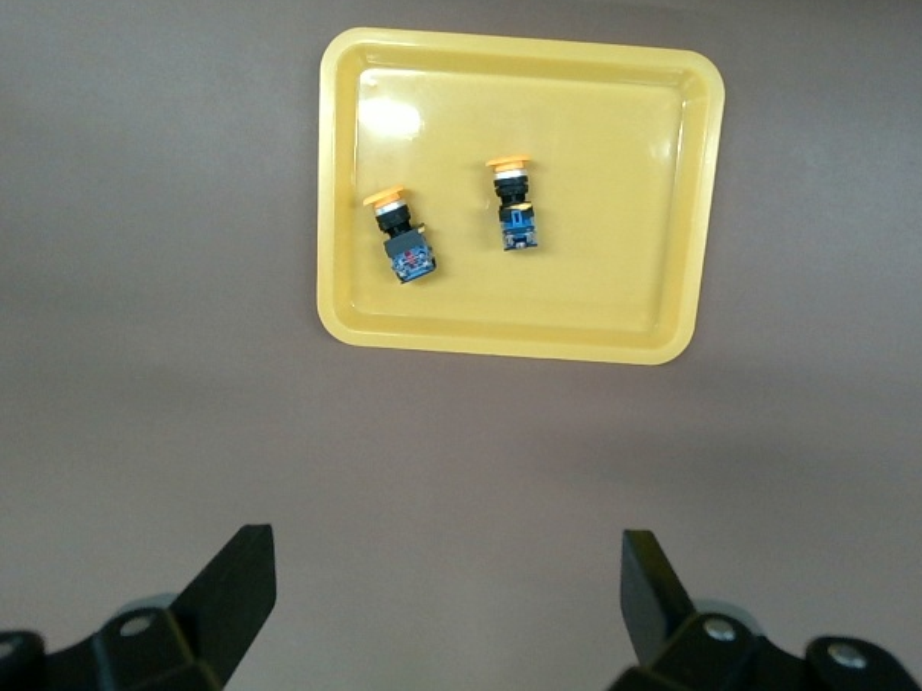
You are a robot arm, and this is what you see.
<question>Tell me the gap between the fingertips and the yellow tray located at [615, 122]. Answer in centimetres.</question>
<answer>43.8 centimetres</answer>
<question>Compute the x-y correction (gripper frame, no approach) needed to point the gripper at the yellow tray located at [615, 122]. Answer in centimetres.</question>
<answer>right: 12.2 centimetres, up: 19.6 centimetres</answer>
